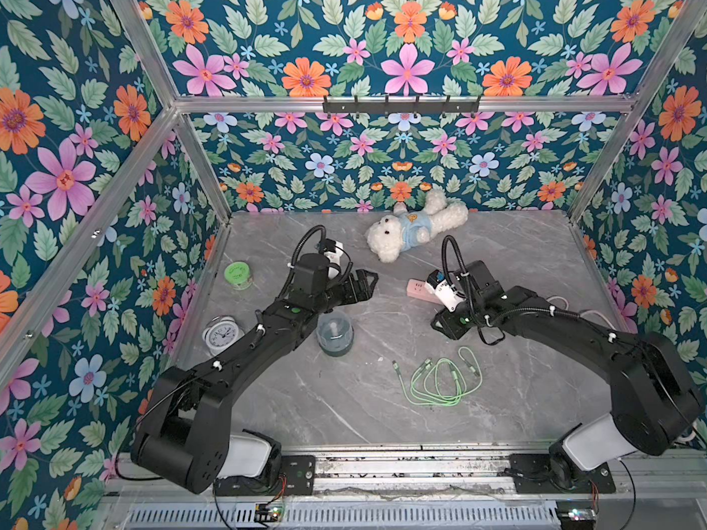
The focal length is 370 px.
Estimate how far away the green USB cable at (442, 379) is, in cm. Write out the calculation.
Real size ≈ 20.0 cm
Opposite edges: (400, 387), (483, 371)
Size in the image = √((483 - 400)² + (387 - 371)²) = 85 px
Distance from the camera = focal length × real size / size in the image = 370 × 20.0 / 85 = 87.1 cm
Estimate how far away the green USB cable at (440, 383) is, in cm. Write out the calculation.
Real size ≈ 10.5 cm
Opposite edges: (436, 360), (445, 406)
Size in the image = √((445 - 436)² + (406 - 360)²) = 47 px
Distance from the camera = focal length × real size / size in the image = 370 × 10.5 / 47 = 82.7 cm
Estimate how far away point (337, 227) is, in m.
1.196
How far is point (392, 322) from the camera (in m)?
0.977
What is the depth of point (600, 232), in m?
1.142
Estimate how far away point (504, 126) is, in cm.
102.1
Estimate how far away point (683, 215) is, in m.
0.833
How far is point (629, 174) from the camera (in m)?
1.007
